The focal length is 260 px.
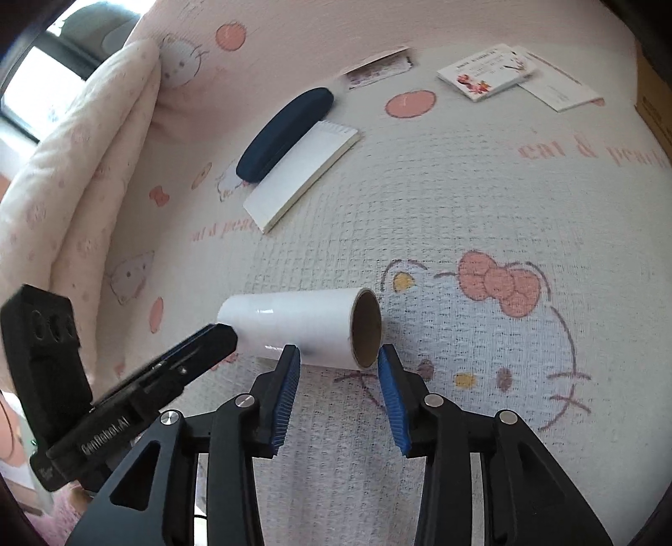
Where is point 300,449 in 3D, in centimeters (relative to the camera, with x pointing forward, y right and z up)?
(13.9, -2.4, -10.5)

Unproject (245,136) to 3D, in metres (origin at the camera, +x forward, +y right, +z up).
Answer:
(0.382, -0.164, 0.260)

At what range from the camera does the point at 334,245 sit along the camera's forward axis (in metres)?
0.19

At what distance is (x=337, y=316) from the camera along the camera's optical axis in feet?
0.37

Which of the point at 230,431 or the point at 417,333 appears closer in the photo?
the point at 230,431

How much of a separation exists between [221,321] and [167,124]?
576 mm

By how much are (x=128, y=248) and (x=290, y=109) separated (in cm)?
43.8

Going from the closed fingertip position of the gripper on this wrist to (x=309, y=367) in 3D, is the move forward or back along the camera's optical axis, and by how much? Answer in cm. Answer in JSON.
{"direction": "forward", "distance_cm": 3.0}

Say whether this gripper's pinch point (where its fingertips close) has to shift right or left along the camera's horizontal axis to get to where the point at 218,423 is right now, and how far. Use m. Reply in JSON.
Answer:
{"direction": "left", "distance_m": 0.036}

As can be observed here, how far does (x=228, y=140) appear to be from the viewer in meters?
0.42

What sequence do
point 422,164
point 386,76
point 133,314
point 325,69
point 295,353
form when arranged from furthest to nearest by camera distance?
point 133,314 → point 325,69 → point 386,76 → point 422,164 → point 295,353

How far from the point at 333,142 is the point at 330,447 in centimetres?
25.0

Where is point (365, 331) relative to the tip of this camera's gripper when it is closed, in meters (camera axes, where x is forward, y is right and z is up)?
(0.004, 0.013, 0.012)

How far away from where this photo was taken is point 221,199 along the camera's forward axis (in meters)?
0.32

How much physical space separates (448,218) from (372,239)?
0.174ft

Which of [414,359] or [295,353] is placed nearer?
[295,353]

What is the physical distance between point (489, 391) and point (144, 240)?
0.60m

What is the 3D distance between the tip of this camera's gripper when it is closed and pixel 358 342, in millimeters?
11

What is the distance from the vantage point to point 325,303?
118 millimetres

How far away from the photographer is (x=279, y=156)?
0.851 ft

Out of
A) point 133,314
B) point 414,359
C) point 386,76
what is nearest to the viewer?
point 414,359

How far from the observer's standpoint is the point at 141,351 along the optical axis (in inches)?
12.30

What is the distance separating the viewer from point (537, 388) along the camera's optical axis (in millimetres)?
90

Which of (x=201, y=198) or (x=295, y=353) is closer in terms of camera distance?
(x=295, y=353)

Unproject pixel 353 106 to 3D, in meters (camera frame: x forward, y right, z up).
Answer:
(0.252, 0.018, 0.208)

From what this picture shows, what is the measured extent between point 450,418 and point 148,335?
16.02 inches

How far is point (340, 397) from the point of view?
14.1cm
